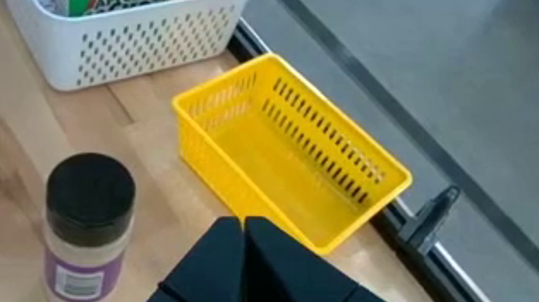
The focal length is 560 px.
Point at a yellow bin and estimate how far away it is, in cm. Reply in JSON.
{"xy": [297, 170], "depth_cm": 45.5}
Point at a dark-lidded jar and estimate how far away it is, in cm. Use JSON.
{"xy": [91, 186], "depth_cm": 28.1}
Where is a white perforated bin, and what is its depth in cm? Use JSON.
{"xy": [103, 48], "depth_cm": 42.5}
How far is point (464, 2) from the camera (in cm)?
233.7
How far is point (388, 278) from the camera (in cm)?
41.0
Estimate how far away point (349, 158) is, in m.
0.433
